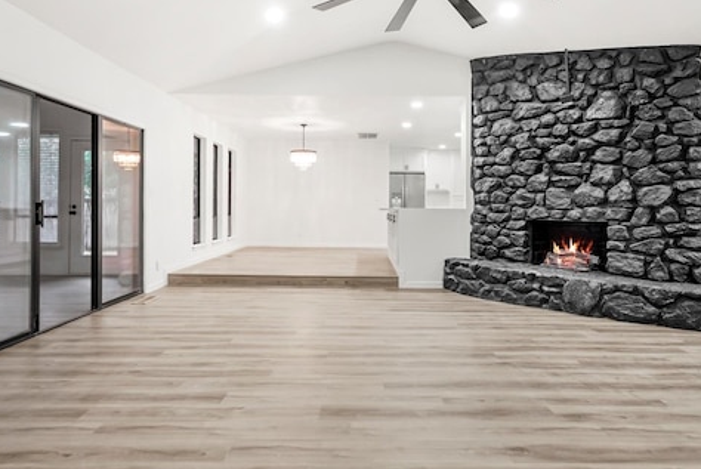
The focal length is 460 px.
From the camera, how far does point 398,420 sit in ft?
8.13

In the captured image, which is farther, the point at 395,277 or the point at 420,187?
the point at 420,187

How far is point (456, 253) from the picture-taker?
6.38 metres

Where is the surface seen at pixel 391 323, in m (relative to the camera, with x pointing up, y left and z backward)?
(-0.86, -0.40, -4.55)

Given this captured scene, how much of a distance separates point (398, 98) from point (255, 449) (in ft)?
17.0

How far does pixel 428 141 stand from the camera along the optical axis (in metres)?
10.5

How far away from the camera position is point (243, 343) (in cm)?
389

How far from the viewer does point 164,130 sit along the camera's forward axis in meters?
6.41

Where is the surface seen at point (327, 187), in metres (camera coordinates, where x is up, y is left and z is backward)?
(1.12, 0.53, -10.87)

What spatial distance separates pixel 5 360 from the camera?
3514 mm

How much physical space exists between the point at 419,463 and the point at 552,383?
137cm

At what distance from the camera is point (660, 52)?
493 cm

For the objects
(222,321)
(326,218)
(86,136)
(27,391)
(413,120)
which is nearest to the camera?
(27,391)

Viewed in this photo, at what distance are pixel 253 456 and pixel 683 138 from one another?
5255 millimetres

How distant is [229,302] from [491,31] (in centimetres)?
435

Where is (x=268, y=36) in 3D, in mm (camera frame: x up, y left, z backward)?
(2261, 930, -5226)

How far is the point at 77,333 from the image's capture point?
13.9 feet

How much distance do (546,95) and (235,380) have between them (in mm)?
4744

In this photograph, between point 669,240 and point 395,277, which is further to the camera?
point 395,277

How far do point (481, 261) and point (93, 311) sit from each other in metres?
4.59

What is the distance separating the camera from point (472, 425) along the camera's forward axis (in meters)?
2.42

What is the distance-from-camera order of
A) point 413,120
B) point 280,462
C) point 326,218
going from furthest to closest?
point 326,218, point 413,120, point 280,462

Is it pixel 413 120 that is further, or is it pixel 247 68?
pixel 413 120
